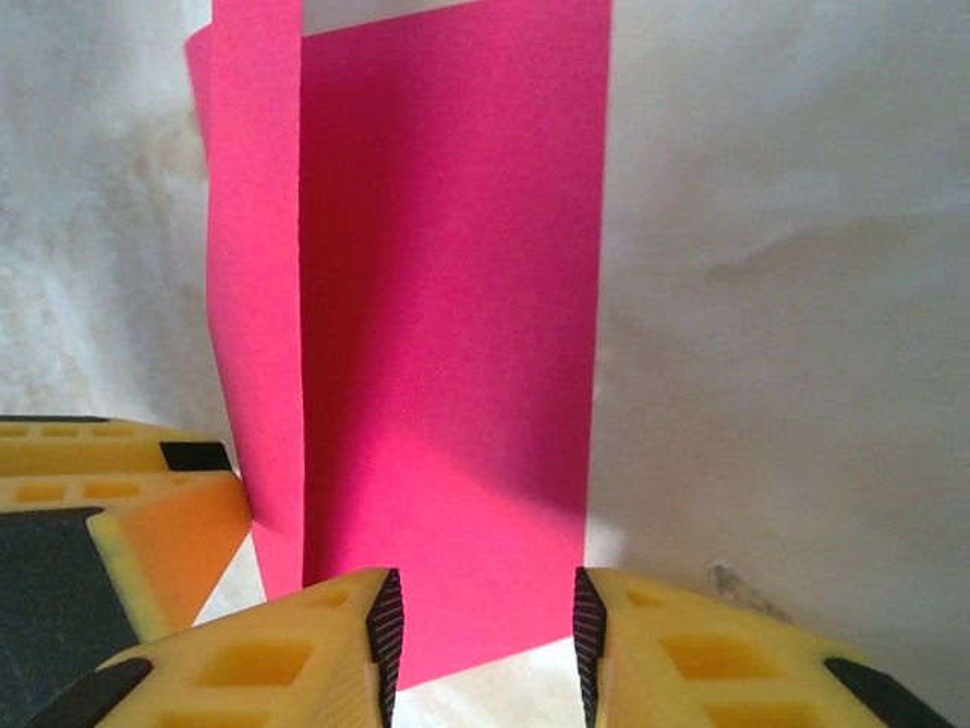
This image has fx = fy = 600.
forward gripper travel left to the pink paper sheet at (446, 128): 3.1 cm
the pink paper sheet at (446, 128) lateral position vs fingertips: 0.7 cm to the left
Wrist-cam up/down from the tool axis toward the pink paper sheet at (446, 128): Up
